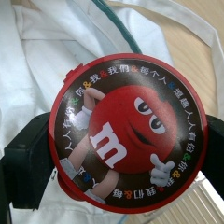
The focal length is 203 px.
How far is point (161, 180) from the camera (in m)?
0.076
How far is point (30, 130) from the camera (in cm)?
7.6
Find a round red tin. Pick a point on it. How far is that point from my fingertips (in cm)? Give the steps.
Where the fingertips would meet: pixel (121, 127), depth ≈ 11.2 cm
Round red tin: pixel (127, 135), depth ≈ 7.6 cm
Forward = object depth - fingertip depth = 7.6 - 11.2 = -3.6 cm
Right of the fingertips ≈ -0.1 cm
Down from the fingertips ≈ 0.0 cm
Straight-line distance = √(forward² + right² + down²) = √((-3.6)² + (-0.1)² + 0.0²) = 3.6 cm
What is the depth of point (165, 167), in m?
0.076
